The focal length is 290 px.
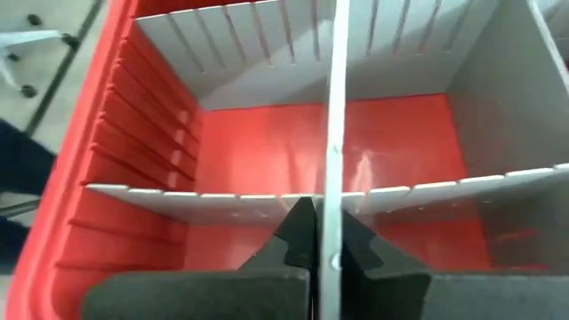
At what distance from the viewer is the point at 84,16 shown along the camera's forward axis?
5.793 feet

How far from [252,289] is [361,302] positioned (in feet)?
0.111

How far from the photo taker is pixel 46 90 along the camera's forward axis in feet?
5.060

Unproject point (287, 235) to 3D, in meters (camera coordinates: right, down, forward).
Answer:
(0.000, 0.019, 0.074)

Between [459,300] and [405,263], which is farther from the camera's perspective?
[405,263]

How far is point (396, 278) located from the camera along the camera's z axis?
0.044 metres

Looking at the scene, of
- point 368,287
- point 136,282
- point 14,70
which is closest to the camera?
point 136,282

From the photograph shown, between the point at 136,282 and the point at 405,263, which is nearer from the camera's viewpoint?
the point at 136,282

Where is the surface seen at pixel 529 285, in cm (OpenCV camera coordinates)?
(2.9, 1.5, 3.4)

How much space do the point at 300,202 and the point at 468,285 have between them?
0.068 metres

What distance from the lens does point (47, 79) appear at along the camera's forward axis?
5.162 ft

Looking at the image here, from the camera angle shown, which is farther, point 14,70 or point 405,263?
point 14,70

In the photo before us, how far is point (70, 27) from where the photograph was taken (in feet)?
5.690

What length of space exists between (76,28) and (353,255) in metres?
2.274

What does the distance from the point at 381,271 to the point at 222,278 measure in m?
0.035

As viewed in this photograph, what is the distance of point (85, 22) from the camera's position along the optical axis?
5.728ft

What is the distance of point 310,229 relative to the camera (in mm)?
78

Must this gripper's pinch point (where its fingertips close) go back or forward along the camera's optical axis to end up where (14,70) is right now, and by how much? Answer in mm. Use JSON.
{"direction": "forward", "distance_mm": 1518}

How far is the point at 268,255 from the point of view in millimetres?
63

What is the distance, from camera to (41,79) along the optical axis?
5.176ft

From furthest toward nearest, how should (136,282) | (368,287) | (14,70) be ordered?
(14,70)
(368,287)
(136,282)

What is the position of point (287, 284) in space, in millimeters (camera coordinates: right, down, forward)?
(0, 15, 34)

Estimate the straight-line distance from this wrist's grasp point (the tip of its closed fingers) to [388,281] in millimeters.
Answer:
63

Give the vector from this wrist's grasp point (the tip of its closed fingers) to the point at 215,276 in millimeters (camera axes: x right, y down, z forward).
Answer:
(-19, -5, -75)
